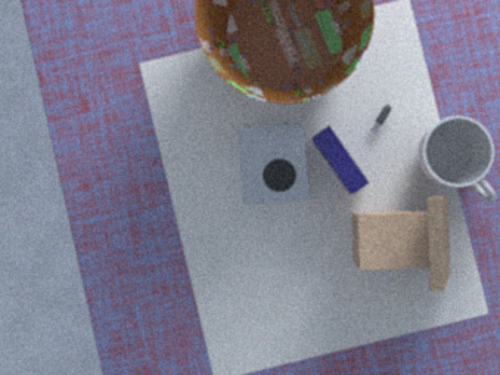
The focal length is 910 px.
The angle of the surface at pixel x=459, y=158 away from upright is 90°.
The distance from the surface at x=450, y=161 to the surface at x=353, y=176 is 0.151m.
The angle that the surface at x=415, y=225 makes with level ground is 0°.
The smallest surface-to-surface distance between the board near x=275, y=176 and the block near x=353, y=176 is 0.008m.
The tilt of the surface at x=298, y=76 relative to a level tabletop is 0°.
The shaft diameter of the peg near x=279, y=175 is 0.044m.
